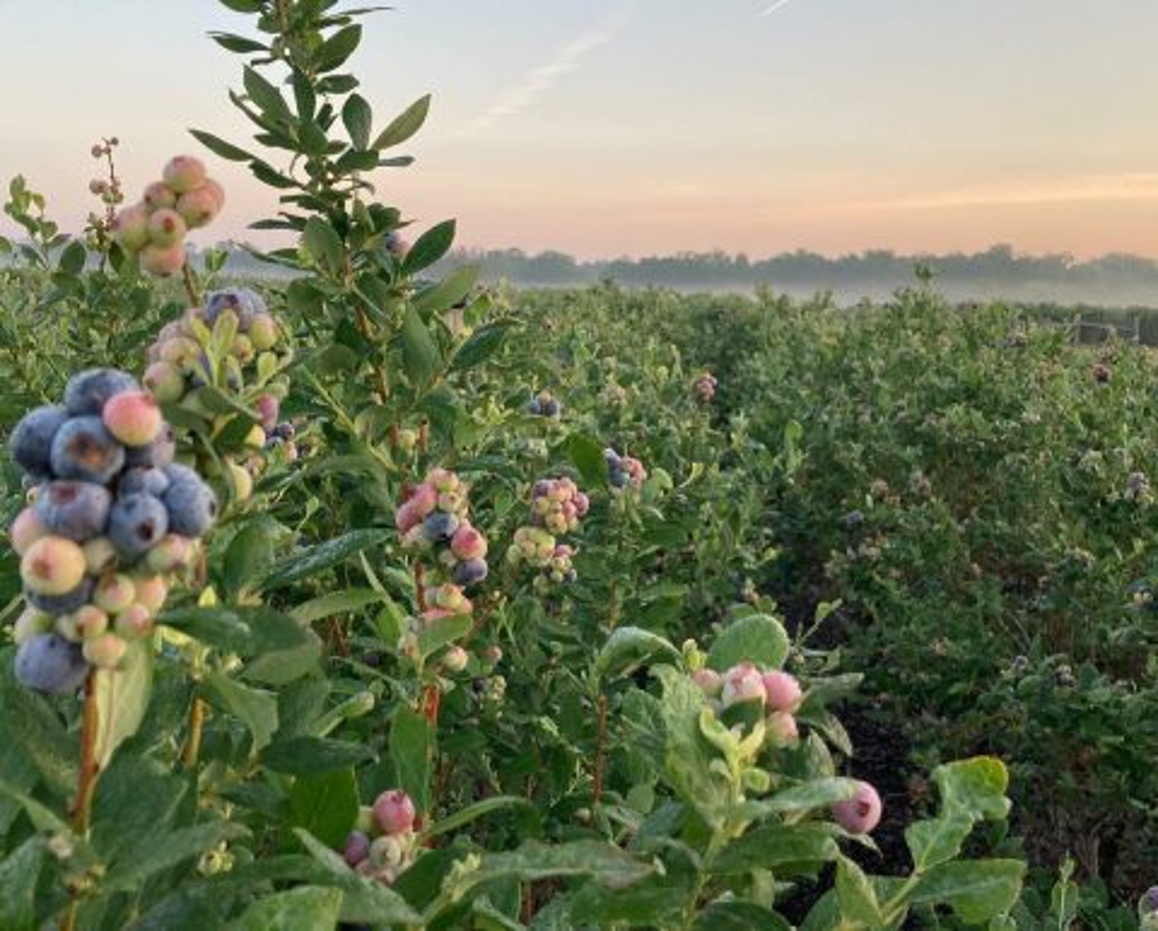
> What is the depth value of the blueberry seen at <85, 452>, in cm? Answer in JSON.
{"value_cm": 43.4}
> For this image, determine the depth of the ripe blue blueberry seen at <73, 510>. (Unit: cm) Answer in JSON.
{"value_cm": 42.9}
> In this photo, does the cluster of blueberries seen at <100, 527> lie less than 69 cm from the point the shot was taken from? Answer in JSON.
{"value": true}
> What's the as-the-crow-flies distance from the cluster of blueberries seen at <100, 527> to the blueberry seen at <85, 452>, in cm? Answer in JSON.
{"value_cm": 1.7}
